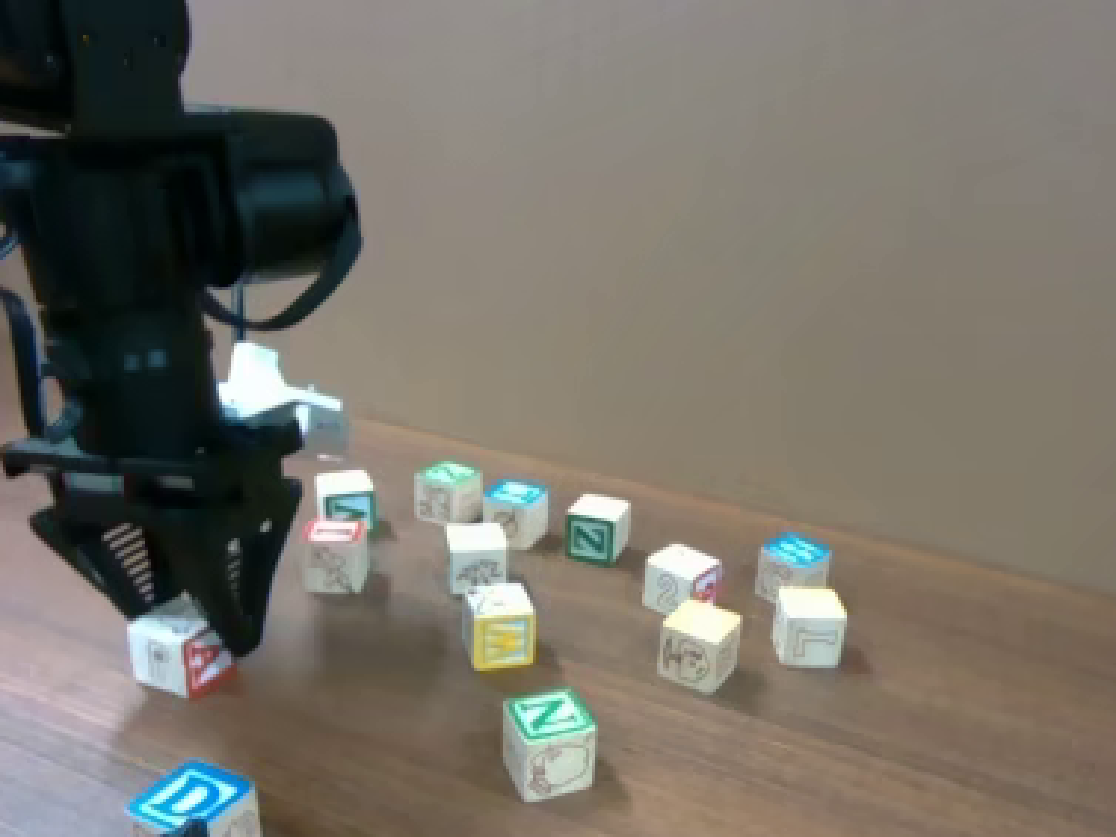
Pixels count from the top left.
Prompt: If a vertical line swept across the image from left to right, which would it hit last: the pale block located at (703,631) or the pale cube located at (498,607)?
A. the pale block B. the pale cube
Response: A

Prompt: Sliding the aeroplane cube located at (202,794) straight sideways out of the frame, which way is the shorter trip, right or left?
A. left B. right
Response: A

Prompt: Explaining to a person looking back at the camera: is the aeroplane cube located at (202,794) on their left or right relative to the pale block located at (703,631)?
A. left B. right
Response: B

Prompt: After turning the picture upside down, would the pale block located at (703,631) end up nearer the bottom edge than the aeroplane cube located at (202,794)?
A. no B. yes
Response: B

